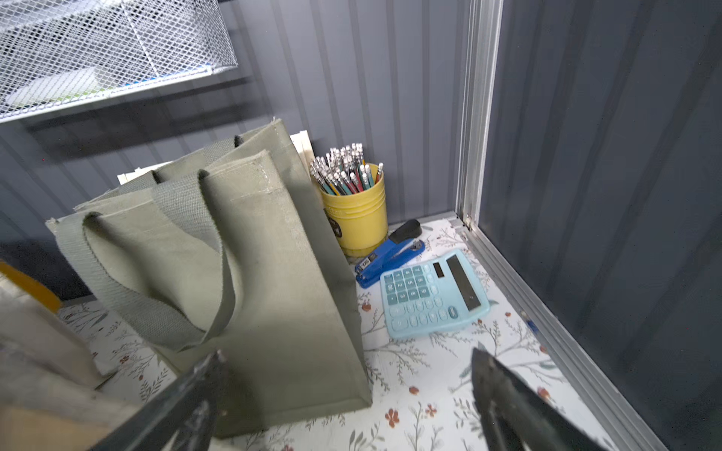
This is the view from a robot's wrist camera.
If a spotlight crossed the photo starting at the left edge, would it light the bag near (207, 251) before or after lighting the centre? Before.
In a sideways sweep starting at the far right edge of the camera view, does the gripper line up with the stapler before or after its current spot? Before.
